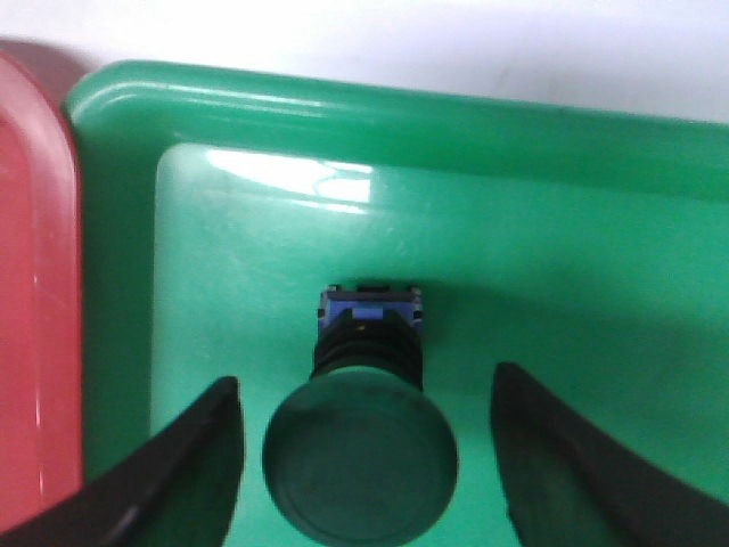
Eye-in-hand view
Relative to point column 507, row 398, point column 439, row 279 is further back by 8.1 cm.
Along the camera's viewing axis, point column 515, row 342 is 18.4 cm out.
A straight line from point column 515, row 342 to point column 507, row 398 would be 8.8 cm long.
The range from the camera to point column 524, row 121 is 14.1 cm.
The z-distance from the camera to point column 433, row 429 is 10.6 cm.
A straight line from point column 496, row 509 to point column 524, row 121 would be 13.4 cm long.
